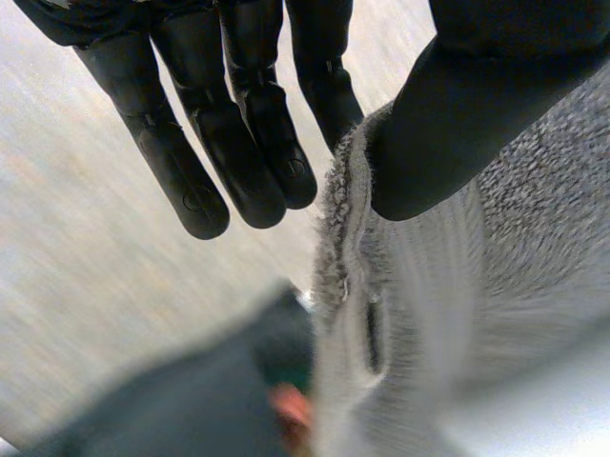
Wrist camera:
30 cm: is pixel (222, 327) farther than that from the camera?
yes
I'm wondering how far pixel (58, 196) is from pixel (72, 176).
3.6 cm
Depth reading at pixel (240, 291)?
63.6 cm
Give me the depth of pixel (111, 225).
57.0 cm
